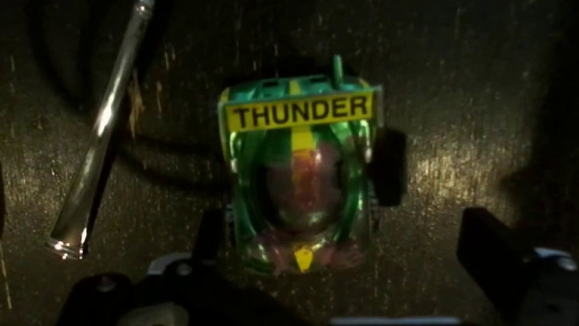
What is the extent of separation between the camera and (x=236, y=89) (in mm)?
150

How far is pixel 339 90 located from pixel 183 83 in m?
0.073

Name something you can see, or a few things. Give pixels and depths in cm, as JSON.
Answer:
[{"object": "silver spoon", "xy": [108, 109], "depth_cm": 17.3}, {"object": "toy car", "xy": [301, 180], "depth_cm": 14.1}, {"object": "dark table", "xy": [450, 74], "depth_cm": 18.4}]

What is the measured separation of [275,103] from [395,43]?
7.1 centimetres

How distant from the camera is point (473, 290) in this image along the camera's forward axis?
0.208 metres

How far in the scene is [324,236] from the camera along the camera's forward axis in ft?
0.501

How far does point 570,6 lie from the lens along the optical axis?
181 millimetres

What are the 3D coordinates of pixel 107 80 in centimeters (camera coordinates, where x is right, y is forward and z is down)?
(-7.4, 17.5, -3.4)

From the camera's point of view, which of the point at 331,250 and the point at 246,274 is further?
the point at 246,274

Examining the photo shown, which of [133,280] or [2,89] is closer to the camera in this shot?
[2,89]

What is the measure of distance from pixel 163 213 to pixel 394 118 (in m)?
0.107

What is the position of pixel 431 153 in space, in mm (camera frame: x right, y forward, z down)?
(60, 191, -4)

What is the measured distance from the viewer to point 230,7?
0.563 ft

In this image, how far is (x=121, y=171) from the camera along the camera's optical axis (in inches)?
7.22

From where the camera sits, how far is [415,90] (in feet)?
0.604

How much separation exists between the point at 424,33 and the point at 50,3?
148mm

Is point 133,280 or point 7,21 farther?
point 133,280

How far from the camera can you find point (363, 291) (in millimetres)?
204
